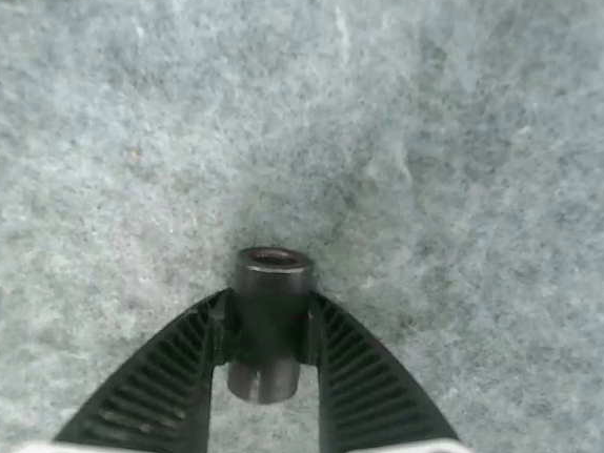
Depth to the held sleeve at x=268, y=329, please. (in inches) A rough figure will do.
4 in
Relative to pixel x=184, y=373, how far back does pixel x=84, y=94 sit, in inches? A rough figure will do.
1 in
From where this photo was taken, how far away is pixel x=226, y=214, in inches? A rough figure will do.
5 in
How far back from the lens is pixel x=368, y=106, in inches? A rough figure will do.
5 in
How far off is pixel x=568, y=330 from whoever took this picture, in inches? A rough figure will do.
5 in
Report the depth value at pixel x=460, y=15. (in inches) A rough figure will do.
5 in
What is the distance between the camera and pixel x=370, y=188, in inches? A rough figure will do.
5 in
